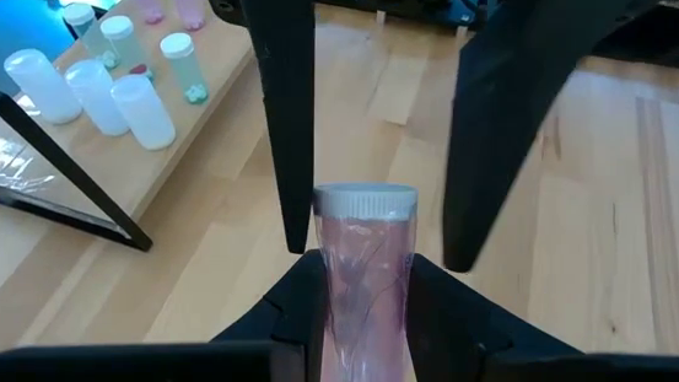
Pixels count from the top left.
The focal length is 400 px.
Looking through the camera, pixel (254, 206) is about 37.4 centimeters away.
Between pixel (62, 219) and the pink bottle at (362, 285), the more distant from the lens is pixel (62, 219).
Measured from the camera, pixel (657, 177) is 38.9 centimeters away.
